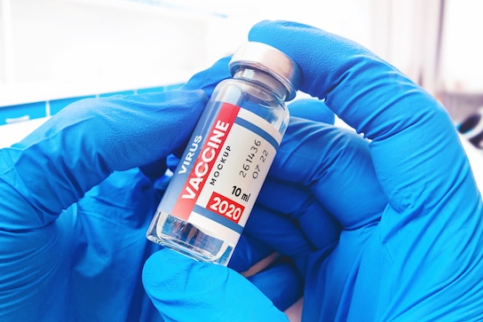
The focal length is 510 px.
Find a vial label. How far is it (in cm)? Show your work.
Location: (223, 171)
Edge pixels: (196, 226), (251, 113)
Apparent size = √((251 − 196)² + (226 − 113)²) = 126 px
True size ≈ 3.2 cm
Distance = focal length × true size ÷ apparent size = 510 × 3.2 ÷ 126 = 13.0 cm
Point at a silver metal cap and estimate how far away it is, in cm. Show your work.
Location: (268, 64)
Edge pixels: (237, 50), (300, 80)
Apparent size = √((300 − 237)² + (80 − 50)²) = 70 px
True size ≈ 1.9 cm
Distance = focal length × true size ÷ apparent size = 510 × 1.9 ÷ 70 = 13.8 cm
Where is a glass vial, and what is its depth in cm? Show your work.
Location: (228, 157)
Edge pixels: (184, 253), (276, 49)
Apparent size = √((276 − 184)² + (253 − 49)²) = 224 px
True size ≈ 5.8 cm
Distance = focal length × true size ÷ apparent size = 510 × 5.8 ÷ 224 = 13.2 cm
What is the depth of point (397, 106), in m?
0.144
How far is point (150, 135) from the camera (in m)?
0.146
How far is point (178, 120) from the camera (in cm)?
14.9
